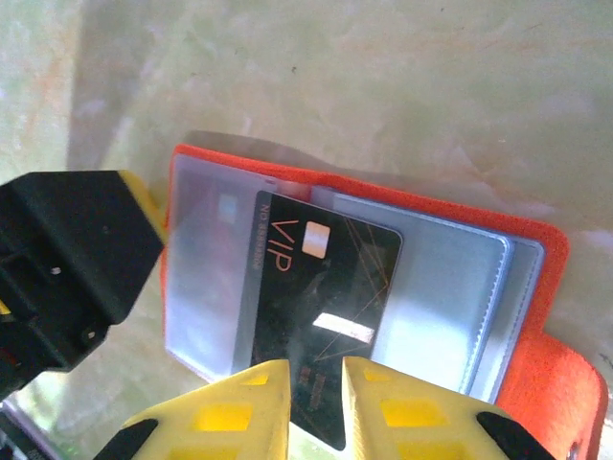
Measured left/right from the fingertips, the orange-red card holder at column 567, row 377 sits 0.070 m to the right.
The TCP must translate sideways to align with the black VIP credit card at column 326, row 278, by 0.004 m to the right.
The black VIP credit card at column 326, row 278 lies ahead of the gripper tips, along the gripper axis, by 0.048 m.
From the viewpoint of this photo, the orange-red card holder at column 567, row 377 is 0.102 m away.
